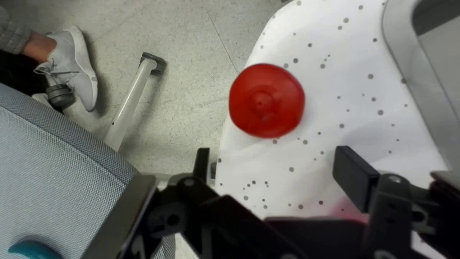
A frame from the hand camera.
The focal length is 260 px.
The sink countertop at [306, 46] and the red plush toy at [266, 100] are 0.050 metres apart.
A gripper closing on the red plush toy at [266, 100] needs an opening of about 0.042 metres.
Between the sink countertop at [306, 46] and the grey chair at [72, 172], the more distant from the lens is the grey chair.
